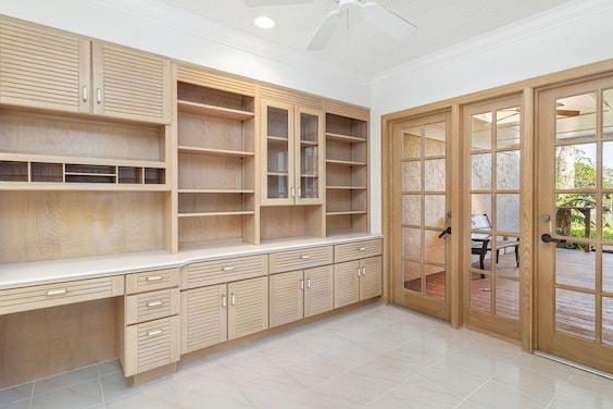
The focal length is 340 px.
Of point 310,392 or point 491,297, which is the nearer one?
point 310,392

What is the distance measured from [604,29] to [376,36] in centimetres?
164

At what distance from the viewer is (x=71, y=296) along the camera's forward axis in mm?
2102

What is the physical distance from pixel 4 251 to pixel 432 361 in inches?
122

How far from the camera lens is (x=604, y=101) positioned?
7.64ft

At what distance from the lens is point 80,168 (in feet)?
8.04

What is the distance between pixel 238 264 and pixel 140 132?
4.37 feet

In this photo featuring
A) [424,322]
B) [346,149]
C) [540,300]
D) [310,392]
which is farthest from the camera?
[346,149]

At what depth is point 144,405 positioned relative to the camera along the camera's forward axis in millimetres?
2141

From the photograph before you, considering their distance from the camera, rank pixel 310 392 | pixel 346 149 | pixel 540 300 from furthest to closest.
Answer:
pixel 346 149 → pixel 540 300 → pixel 310 392

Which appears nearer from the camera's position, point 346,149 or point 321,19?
point 321,19

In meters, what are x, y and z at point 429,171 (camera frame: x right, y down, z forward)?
(1.29, -0.35, 3.46)

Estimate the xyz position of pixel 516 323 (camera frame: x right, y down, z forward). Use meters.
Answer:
(1.80, 1.01, 2.81)

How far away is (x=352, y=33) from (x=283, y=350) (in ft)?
8.99

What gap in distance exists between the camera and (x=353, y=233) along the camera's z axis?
4082 millimetres

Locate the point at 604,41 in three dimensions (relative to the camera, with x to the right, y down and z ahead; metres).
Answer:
(2.09, -1.14, 2.24)

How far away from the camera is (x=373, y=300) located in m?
3.93

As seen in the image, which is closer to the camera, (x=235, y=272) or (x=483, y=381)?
(x=483, y=381)

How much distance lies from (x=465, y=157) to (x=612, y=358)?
73.6 inches

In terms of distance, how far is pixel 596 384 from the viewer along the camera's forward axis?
2.20m

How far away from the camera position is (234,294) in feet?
9.14

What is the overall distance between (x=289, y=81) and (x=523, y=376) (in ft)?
10.2

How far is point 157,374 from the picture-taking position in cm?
244
